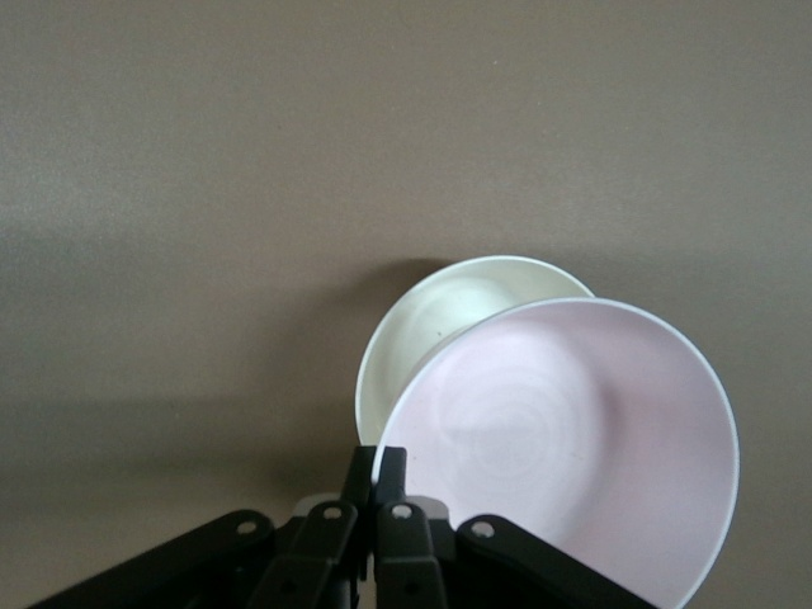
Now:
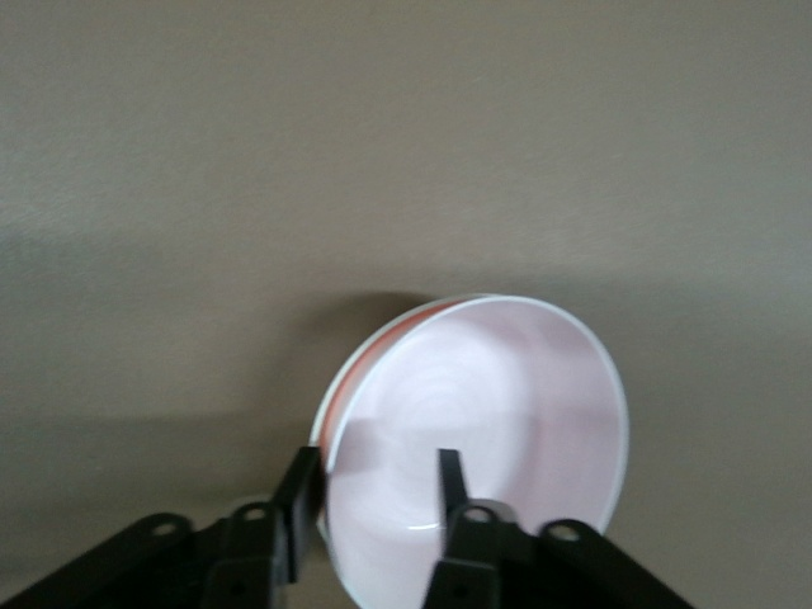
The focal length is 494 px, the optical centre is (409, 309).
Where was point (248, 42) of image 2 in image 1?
[289, 38]
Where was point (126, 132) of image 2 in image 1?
[188, 124]
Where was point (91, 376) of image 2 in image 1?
[168, 337]
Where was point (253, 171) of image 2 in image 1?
[297, 154]
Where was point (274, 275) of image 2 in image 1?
[319, 246]
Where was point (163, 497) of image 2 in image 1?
[230, 441]
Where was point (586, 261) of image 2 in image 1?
[600, 226]
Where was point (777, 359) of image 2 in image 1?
[784, 314]
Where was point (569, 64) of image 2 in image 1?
[580, 42]
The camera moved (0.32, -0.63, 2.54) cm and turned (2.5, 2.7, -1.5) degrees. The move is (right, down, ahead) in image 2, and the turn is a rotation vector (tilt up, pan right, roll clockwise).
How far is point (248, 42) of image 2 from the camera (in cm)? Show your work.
In image 1: (289, 38)
Lens distortion: small
With the camera's turn undone = (289, 38) rotated by (-2.5, -2.7, 1.5) degrees = (274, 59)
Shift in x = 274 - 248 = 26 px
Pixels from centre = 274 - 409 = -135 px
Depth = (focal length × move right - pixels from centre × move ahead) / shift = (494 × 0.32 - (-135) × 2.54) / 26 = (158.08 - (-342.9)) / 26 = 500.98 / 26 = 19.3 cm
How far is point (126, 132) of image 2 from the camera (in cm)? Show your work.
In image 1: (188, 124)
Lens distortion: small
With the camera's turn undone = (188, 124) rotated by (-2.5, -2.7, 1.5) degrees = (168, 138)
Shift in x = 168 - 126 = 42 px
Pixels from centre = 168 - 409 = -241 px
Depth = (focal length × move right - pixels from centre × move ahead) / shift = (494 × 0.32 - (-241) × 2.54) / 42 = (158.08 - (-612.14)) / 42 = 770.22 / 42 = 18.3 cm
